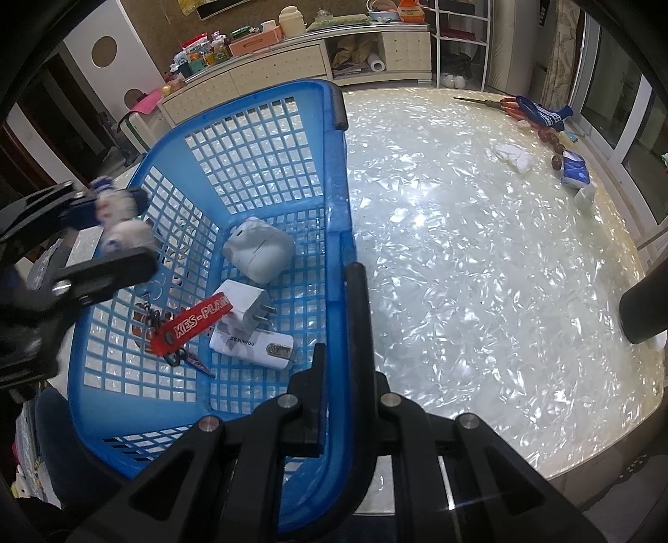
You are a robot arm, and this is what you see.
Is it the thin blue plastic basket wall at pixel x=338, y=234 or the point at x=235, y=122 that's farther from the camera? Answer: the point at x=235, y=122
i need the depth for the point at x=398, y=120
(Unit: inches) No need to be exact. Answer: 13 inches
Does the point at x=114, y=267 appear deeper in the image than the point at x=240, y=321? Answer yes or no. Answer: no
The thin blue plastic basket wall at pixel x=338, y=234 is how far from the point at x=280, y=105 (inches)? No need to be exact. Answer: 7 inches
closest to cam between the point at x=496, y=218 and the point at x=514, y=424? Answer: the point at x=514, y=424
